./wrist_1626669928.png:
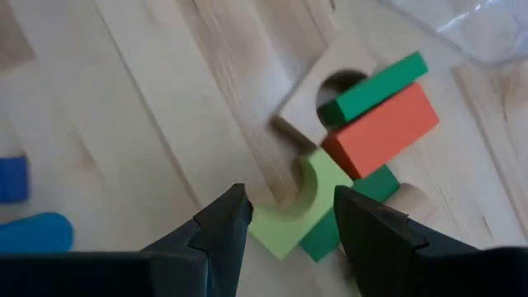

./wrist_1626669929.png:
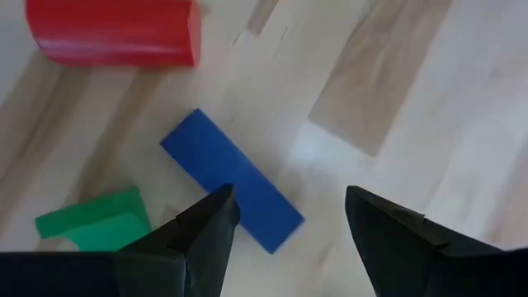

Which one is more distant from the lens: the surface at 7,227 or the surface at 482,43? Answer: the surface at 482,43
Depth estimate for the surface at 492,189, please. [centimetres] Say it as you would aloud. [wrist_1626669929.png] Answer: seventeen centimetres
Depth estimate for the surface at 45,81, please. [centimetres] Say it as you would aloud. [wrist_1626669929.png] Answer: thirteen centimetres
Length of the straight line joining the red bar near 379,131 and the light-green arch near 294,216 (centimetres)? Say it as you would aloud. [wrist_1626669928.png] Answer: seven centimetres
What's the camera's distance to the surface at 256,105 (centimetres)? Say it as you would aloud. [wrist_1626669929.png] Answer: fourteen centimetres
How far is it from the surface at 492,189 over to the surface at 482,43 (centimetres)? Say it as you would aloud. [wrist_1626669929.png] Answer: nine centimetres
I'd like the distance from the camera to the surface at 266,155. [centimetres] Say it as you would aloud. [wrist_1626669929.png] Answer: fifteen centimetres
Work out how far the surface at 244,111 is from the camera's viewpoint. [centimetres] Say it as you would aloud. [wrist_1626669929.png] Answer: fourteen centimetres
